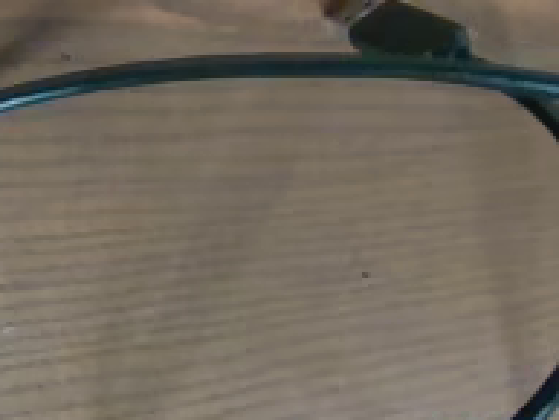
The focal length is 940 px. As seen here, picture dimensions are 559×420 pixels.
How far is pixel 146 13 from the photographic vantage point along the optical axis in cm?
21.8

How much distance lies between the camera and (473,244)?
0.997ft

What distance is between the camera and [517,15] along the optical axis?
1.002ft

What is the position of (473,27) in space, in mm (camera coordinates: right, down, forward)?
(53, -52, 293)

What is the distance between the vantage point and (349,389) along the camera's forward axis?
0.904 ft

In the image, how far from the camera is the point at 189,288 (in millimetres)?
233

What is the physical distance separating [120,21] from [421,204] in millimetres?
113

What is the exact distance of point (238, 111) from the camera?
238 millimetres

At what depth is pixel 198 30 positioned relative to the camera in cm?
22.8

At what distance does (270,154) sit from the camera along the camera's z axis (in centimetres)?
24.7

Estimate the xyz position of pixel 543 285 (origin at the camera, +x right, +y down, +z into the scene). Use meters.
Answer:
(0.083, 0.025, 0.330)

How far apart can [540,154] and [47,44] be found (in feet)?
0.582

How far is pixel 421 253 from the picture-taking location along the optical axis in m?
0.289

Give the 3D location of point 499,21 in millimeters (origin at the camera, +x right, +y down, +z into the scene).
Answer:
(61, -54, 301)
